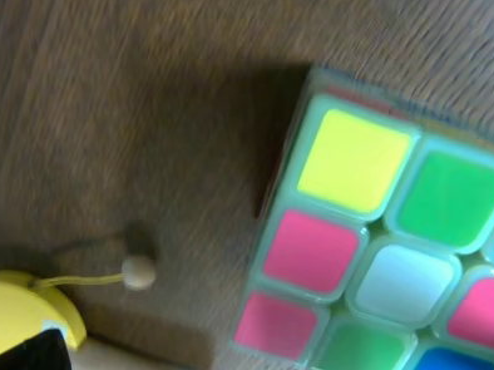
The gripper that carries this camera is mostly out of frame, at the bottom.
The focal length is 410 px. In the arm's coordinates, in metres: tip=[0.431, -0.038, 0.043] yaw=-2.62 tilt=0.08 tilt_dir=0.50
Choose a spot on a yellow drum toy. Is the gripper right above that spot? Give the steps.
Yellow drum toy: at (10, 317)
Spot straight below the gripper: (263, 352)
Offset right in the picture ≈ -0.100 m
Offset up in the picture ≈ -0.032 m, after correcting for the viewing angle (in raw pixels, the point is above the landing spot)
Picture right, in the arm's axes = (cos(yaw), sin(yaw)) = (cos(-2.62), sin(-2.62)) = (-0.867, -0.498)
Picture up, in the arm's axes = (-sin(yaw), cos(yaw)) = (0.498, -0.867)
Move = offset right · picture right + offset up · picture up = -0.100 · (-0.867, -0.498) + (-0.032) · (0.498, -0.867) = (0.071, 0.078) m
New position = tip + move = (0.431, -0.038) + (0.071, 0.078) = (0.502, 0.040) m
Length of the move = √(0.071² + 0.078²) = 0.105 m
Lined up (within 0.02 m)? 0.105 ≥ 0.02, so no
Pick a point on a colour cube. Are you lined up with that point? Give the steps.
Colour cube: at (418, 267)
Spot straight below the gripper: (263, 352)
Offset right in the picture ≈ 0.030 m
Offset up in the picture ≈ 0.028 m
Picture right, in the arm's axes = (cos(yaw), sin(yaw)) = (cos(-2.62), sin(-2.62)) = (-0.867, -0.498)
Picture up, in the arm's axes = (-sin(yaw), cos(yaw)) = (0.498, -0.867)
Move = offset right · picture right + offset up · picture up = 0.030 · (-0.867, -0.498) + 0.028 · (0.498, -0.867) = (-0.012, -0.039) m
New position = tip + move = (0.431, -0.038) + (-0.012, -0.039) = (0.419, -0.077) m
Length of the move = √((-0.012)² + (-0.039)²) = 0.041 m
Lined up (within 0.02 m)? 0.041 ≥ 0.02, so no
